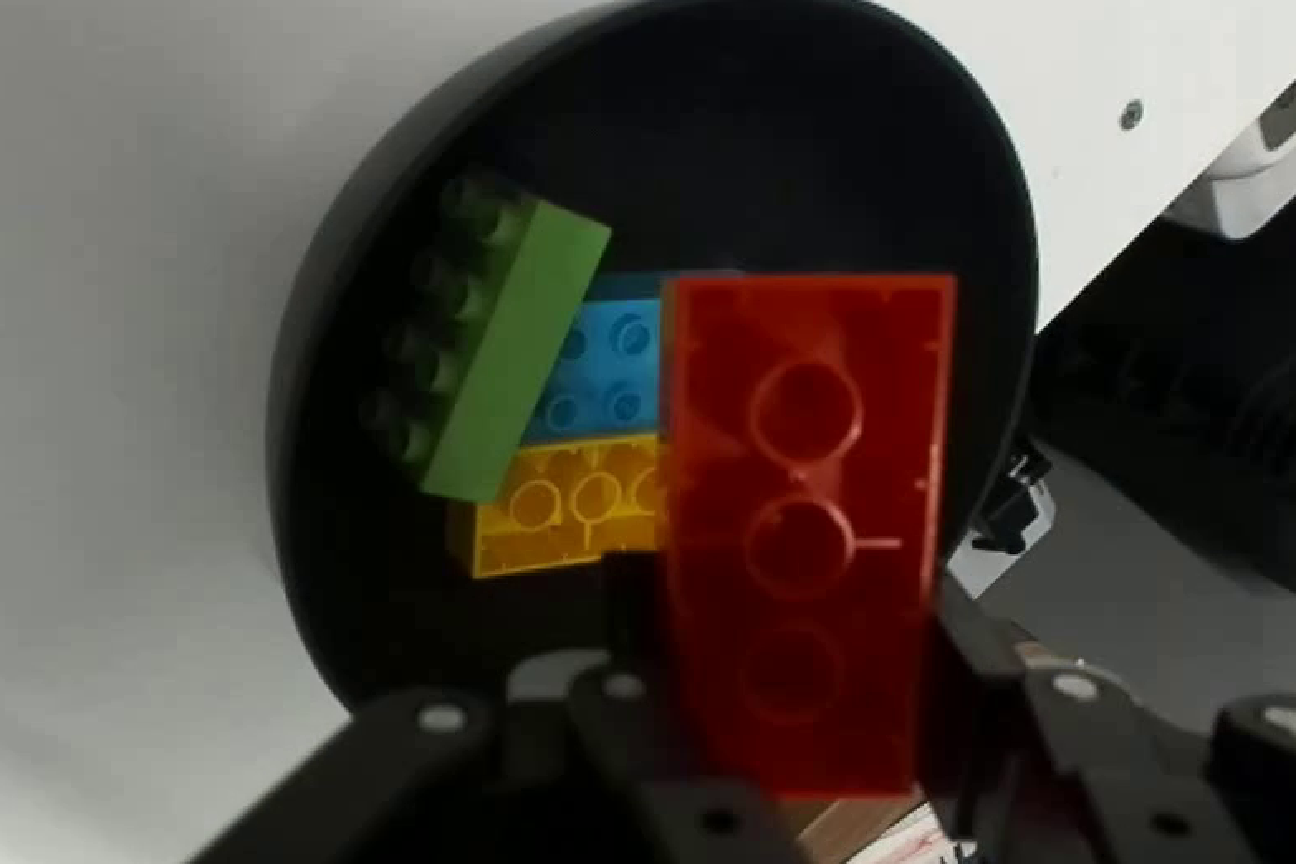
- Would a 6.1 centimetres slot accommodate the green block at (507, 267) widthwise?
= Yes
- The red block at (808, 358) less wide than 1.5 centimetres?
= No
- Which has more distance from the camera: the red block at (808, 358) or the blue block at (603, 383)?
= blue block
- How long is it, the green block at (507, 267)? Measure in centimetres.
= 6.0
